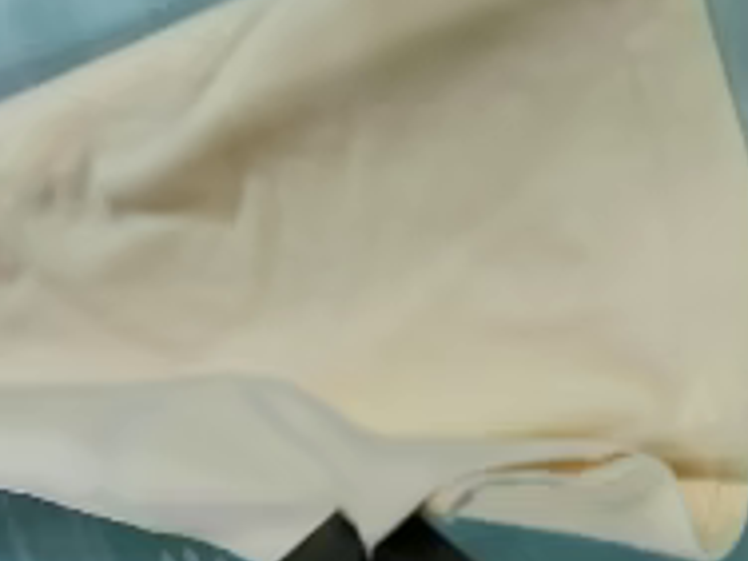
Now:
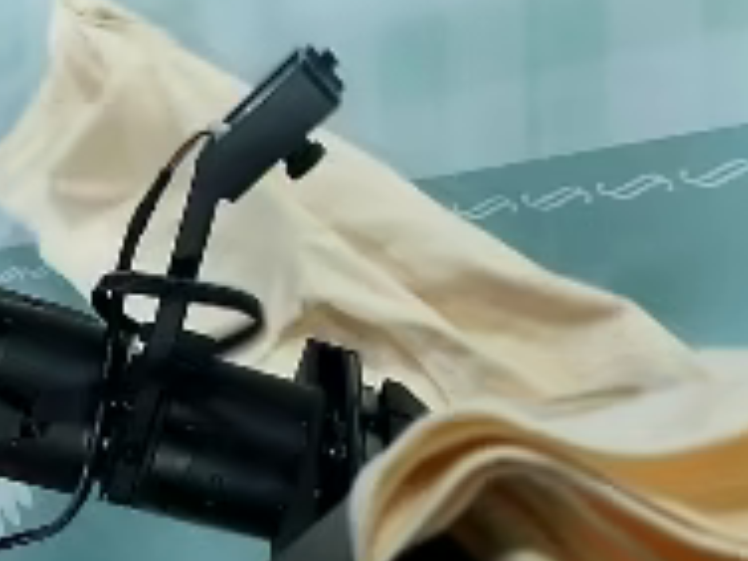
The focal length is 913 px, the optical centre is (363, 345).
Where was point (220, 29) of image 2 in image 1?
out of view
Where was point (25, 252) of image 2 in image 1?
out of view
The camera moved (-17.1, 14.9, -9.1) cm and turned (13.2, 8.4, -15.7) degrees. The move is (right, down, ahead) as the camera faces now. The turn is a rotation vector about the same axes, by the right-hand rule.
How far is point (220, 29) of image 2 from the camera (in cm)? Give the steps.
Same point in image 1: out of view, so can't triangulate
Depth by eye ≈ 51.7 cm
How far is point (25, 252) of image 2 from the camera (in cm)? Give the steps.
Same point in image 1: out of view, so can't triangulate
Depth by eye ≈ 60.4 cm
